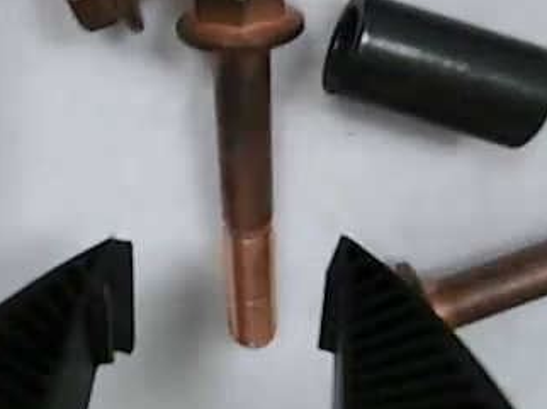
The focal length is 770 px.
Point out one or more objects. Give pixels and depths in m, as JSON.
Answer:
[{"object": "sleeve", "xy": [442, 67], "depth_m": 0.125}]

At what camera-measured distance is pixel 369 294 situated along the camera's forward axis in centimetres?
12.1

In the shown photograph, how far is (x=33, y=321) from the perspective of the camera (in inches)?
4.26

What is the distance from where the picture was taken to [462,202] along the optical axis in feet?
0.503

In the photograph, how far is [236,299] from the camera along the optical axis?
0.151 m

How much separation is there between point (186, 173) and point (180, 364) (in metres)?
0.045

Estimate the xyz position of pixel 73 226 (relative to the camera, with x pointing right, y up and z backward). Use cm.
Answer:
(-4.0, -0.5, -15.0)

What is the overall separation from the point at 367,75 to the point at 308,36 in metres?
0.018

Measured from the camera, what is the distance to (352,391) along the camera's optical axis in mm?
99

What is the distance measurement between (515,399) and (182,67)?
0.333ft

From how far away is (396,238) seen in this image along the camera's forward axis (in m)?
0.156

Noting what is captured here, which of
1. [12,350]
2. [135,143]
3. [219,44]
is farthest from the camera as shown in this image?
[135,143]

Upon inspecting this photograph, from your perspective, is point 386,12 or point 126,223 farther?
point 126,223

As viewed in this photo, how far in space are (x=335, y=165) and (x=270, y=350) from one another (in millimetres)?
44

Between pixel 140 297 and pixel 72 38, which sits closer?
pixel 72 38

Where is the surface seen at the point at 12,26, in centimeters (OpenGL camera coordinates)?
(-4.7, 3.2, -13.2)

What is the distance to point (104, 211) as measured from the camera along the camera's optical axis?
150 millimetres

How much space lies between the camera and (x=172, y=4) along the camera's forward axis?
0.434 feet
